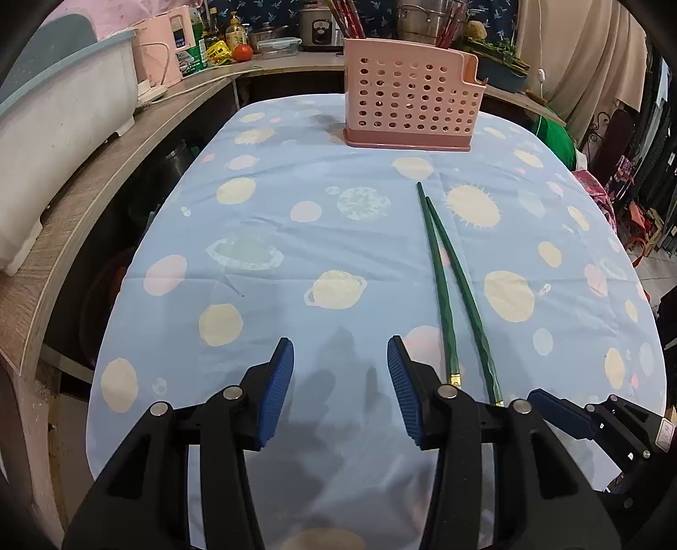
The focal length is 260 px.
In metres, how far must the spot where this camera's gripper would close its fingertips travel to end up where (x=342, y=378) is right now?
0.04

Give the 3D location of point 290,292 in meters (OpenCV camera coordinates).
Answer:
(-0.037, 0.013, 0.190)

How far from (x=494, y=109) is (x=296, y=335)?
0.98m

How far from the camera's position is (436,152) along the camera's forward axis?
30.7cm

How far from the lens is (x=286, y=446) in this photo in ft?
0.42

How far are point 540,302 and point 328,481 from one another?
219mm

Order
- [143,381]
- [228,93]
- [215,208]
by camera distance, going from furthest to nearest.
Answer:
[228,93] > [215,208] > [143,381]

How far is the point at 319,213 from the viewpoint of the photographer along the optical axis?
23.6 cm

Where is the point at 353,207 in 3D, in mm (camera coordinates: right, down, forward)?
(13, -63, 240)

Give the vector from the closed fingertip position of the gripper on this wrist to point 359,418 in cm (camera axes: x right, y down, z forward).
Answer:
(1.2, 5.2, 1.0)

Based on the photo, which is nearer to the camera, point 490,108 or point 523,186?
point 523,186

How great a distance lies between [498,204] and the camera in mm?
250

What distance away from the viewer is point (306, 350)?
0.17 m

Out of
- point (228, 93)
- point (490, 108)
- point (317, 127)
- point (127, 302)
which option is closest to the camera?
point (127, 302)

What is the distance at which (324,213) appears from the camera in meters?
0.24

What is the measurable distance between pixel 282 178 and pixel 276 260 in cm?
11.4

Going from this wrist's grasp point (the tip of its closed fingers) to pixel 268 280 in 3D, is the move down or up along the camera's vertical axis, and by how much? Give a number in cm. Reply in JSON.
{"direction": "up", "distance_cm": 3.0}

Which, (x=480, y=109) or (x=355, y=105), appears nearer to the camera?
(x=355, y=105)

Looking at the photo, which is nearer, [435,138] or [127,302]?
[127,302]

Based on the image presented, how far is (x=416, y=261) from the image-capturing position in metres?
0.21

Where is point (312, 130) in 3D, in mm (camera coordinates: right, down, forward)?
(-41, -212, 340)

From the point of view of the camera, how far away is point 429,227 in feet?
0.74

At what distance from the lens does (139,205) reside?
1.533ft

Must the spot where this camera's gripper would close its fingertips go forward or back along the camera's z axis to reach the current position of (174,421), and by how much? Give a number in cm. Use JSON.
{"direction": "back", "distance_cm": 6.9}

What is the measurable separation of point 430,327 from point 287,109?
1.442ft

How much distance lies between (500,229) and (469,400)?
21.9cm

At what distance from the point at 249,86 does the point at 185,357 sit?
0.84 meters
